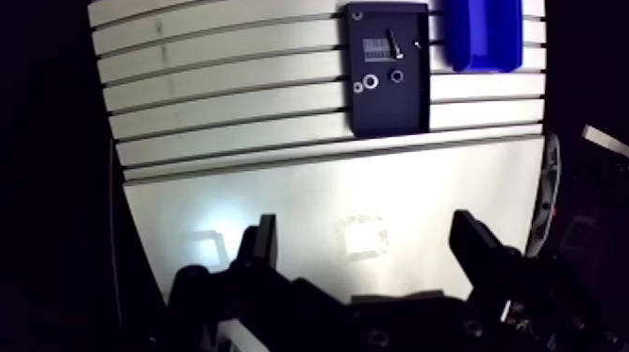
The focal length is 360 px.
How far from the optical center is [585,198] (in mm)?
1879

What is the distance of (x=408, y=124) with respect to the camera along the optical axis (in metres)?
0.58

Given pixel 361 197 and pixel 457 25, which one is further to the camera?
pixel 361 197

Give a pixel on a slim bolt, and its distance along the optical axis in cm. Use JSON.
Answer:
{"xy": [394, 41], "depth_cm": 51.9}

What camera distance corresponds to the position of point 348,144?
1.948ft

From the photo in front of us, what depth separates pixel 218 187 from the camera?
0.59m

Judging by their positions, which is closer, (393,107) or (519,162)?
(393,107)

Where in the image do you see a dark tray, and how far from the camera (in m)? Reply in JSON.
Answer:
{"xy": [389, 109], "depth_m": 0.571}

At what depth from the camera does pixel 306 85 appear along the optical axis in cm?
55.1

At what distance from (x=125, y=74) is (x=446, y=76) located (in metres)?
0.53

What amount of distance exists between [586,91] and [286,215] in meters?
1.94

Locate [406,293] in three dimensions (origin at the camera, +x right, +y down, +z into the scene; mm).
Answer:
(194, 244, 713)

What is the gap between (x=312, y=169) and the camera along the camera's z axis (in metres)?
0.59

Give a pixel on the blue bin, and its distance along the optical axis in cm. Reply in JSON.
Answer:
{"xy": [481, 32], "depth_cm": 53.3}

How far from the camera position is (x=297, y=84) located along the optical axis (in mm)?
555

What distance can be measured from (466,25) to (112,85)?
0.57m

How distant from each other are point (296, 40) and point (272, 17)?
0.169 feet

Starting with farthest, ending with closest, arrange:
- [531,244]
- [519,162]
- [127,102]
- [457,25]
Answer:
[531,244], [519,162], [127,102], [457,25]

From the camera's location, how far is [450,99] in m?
0.58

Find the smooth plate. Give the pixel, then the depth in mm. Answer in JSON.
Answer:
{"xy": [308, 201], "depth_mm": 614}

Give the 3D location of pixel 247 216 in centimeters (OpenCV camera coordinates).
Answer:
(-11.6, 7.0, 61.8)
